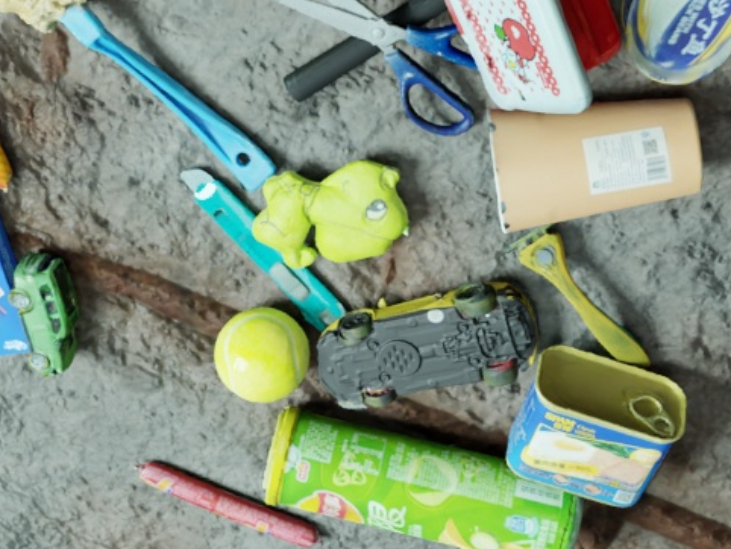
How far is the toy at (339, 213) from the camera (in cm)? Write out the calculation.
Edges: (251, 227), (404, 205)
Physical size across the view ≈ 10.2 cm
Size in pixels = √((404 − 251)² + (227 − 205)²) = 155 px
Focal length ≈ 1390 px
Depth = focal length × physical size ÷ size in pixels = 1390 × 10.2 ÷ 155 = 91.5 cm
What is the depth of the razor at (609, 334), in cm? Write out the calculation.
Edges: (525, 234), (650, 363)
Physical size across the view ≈ 11.9 cm
Size in pixels = √((650 − 525)² + (363 − 234)²) = 180 px
Depth = focal length × physical size ÷ size in pixels = 1390 × 11.9 ÷ 180 = 91.9 cm
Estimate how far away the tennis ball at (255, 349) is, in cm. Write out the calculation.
Edges: (213, 354), (310, 354)
Physical size across the view ≈ 6.7 cm
Size in pixels = 310 − 213 = 97 px
Depth = focal length × physical size ÷ size in pixels = 1390 × 6.7 ÷ 97 = 96.0 cm
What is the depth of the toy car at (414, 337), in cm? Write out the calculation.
Edges: (316, 363), (538, 325)
Physical size across the view ≈ 15.3 cm
Size in pixels = √((538 − 316)² + (363 − 325)²) = 225 px
Depth = focal length × physical size ÷ size in pixels = 1390 × 15.3 ÷ 225 = 94.5 cm
